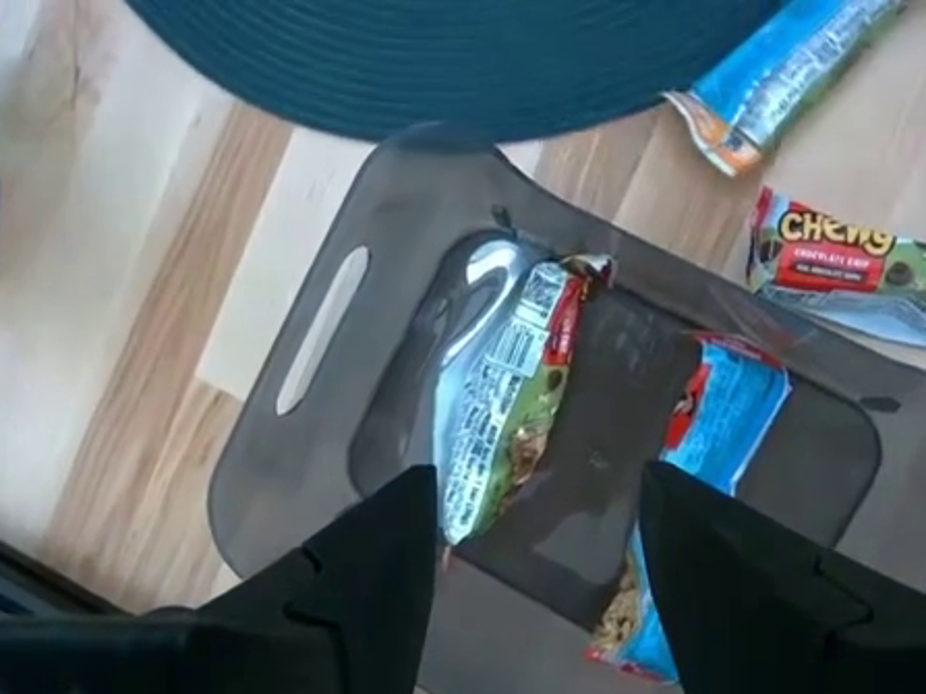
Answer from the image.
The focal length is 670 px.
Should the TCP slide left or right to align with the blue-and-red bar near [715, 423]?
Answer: For the blue-and-red bar near [715, 423], it's right.
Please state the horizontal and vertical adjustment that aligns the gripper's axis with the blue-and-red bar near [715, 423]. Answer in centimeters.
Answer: Shift 6 cm right and 3 cm down.
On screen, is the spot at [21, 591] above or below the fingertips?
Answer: The spot at [21, 591] appears below the fingertips in the image.
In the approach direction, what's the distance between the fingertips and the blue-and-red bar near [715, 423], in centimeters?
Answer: It's 10 cm.
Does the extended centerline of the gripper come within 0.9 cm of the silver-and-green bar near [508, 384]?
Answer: Nope.
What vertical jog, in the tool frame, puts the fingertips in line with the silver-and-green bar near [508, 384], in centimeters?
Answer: You'd move 2 cm down.
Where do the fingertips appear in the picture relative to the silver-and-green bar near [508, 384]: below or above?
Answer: In the picture, the fingertips are below the silver-and-green bar near [508, 384].
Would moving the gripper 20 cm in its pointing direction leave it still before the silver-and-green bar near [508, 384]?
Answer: Nope.
